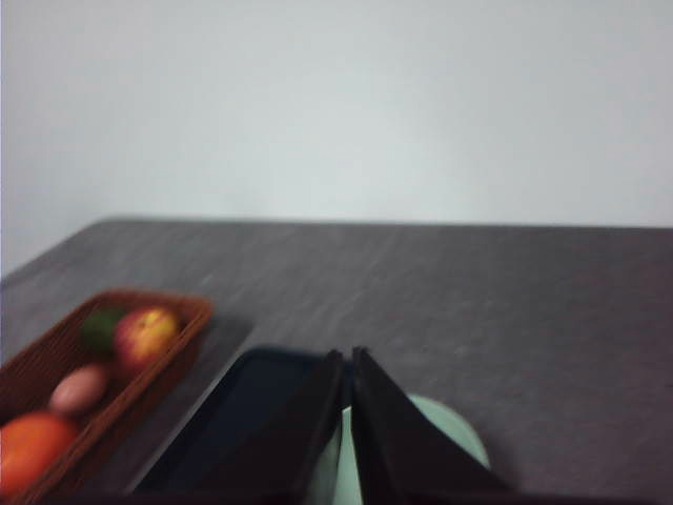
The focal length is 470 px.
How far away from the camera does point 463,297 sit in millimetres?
589

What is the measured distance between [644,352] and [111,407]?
0.51m

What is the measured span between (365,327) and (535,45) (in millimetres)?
398

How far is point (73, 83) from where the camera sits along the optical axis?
2.914ft

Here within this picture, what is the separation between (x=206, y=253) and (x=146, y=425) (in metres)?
0.37

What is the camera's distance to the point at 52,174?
1055 mm

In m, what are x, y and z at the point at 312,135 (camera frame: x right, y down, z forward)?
(-0.052, -0.185, 0.758)

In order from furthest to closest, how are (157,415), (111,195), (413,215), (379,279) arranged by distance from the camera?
(111,195), (413,215), (379,279), (157,415)

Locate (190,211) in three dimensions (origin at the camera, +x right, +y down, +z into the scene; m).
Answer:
(-0.309, -0.078, 0.953)

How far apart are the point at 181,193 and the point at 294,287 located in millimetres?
398

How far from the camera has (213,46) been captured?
74.1 centimetres

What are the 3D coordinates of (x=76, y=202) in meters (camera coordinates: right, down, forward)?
(-0.606, -0.109, 1.076)

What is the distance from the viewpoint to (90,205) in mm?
1063

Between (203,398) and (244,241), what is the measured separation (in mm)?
358

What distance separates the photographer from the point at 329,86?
2.311ft

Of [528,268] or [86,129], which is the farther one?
[86,129]

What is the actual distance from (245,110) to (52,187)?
1.930ft

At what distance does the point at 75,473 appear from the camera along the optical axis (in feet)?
1.40

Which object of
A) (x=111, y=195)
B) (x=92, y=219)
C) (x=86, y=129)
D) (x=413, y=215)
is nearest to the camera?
(x=413, y=215)

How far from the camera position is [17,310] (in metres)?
0.76

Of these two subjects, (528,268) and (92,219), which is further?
(92,219)

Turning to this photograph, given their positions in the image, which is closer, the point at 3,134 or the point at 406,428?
the point at 406,428

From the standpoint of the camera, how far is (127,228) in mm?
972
